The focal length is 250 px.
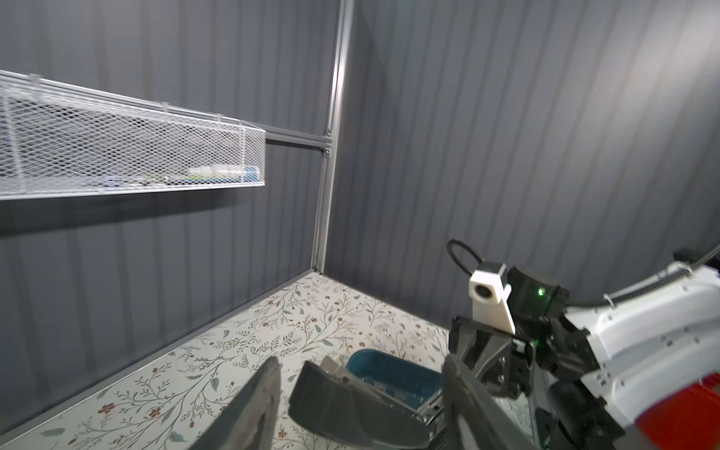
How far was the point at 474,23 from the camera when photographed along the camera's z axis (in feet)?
2.174

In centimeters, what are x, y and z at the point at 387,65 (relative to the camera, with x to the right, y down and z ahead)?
(8.3, -45.8, 77.8)

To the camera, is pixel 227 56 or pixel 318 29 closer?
pixel 227 56

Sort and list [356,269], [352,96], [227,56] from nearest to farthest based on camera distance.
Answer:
[227,56]
[352,96]
[356,269]

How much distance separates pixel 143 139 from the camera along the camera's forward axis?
347mm

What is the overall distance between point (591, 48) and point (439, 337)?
2.481 ft

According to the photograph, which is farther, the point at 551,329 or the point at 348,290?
the point at 348,290

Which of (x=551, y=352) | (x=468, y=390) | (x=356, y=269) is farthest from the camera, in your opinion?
(x=356, y=269)

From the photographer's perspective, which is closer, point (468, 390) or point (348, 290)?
point (468, 390)

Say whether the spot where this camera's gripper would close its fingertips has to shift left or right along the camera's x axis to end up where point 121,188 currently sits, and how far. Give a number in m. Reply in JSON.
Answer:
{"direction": "left", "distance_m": 0.317}

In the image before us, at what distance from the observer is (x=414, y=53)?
74.0 centimetres

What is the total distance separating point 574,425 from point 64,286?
0.831 m

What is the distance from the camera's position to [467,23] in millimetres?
670

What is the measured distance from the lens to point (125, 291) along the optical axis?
1.567ft

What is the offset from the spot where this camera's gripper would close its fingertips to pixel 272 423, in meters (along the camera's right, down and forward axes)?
(-0.030, 0.013, -0.007)

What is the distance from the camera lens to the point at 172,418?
421 millimetres

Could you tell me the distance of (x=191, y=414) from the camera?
43.3cm

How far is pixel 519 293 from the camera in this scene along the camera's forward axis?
0.360 meters

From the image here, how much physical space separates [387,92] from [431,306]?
664mm

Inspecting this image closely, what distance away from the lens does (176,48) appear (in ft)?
1.467

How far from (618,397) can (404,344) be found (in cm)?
40.4

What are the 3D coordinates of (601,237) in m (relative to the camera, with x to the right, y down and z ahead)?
(0.595, 0.029, 0.623)

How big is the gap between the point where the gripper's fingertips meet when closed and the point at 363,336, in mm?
628

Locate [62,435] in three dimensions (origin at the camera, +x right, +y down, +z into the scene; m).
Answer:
(-0.445, 0.293, 0.376)

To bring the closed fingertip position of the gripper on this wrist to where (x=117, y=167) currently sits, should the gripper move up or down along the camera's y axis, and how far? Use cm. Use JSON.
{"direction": "up", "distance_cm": 12.1}

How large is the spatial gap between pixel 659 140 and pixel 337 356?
0.850m

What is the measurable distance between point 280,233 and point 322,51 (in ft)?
1.772
